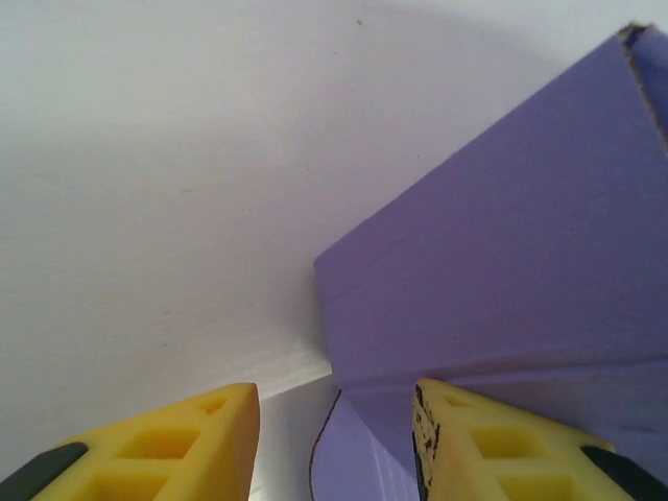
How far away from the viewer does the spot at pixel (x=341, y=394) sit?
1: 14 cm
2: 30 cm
1
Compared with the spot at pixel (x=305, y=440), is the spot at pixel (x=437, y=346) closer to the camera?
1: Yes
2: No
1
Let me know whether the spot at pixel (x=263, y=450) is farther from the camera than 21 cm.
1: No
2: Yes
1
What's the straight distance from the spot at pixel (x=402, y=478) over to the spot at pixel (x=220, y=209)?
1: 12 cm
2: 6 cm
1
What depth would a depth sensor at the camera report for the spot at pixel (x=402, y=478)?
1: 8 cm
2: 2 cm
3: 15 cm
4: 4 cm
3
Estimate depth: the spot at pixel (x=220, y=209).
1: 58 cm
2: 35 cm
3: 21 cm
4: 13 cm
4
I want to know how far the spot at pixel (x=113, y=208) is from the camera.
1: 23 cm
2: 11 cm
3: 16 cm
2
